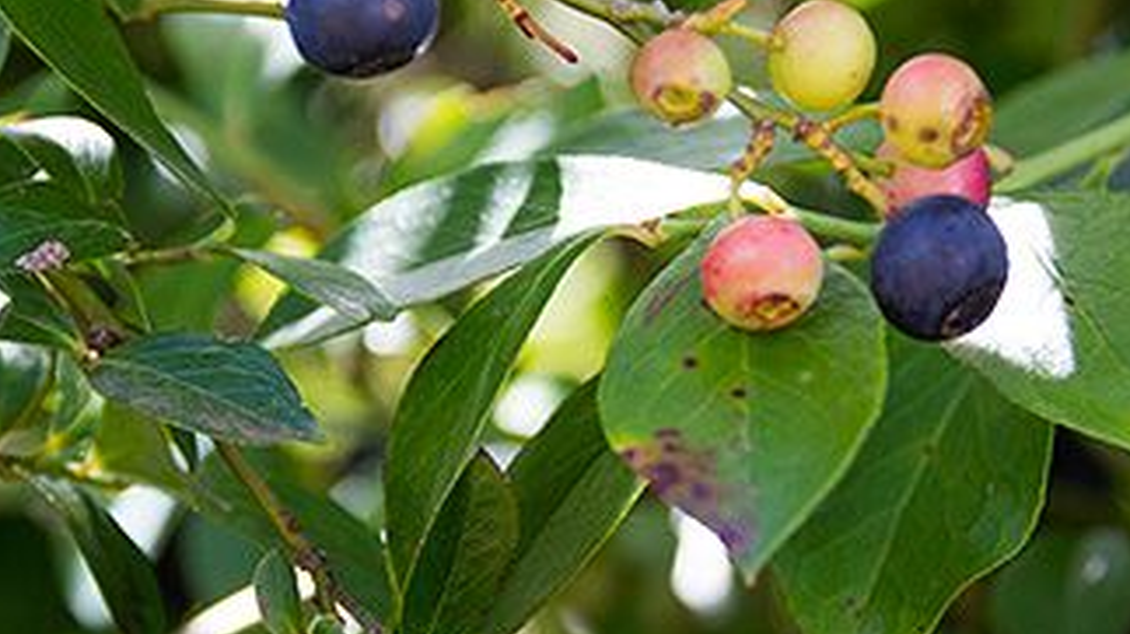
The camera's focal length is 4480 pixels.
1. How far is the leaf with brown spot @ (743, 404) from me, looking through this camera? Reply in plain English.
Roughly 0.393 meters from the viewpoint.
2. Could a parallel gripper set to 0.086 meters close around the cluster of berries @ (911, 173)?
Yes
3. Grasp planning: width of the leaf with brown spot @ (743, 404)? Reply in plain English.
The leaf with brown spot @ (743, 404): about 0.025 meters.
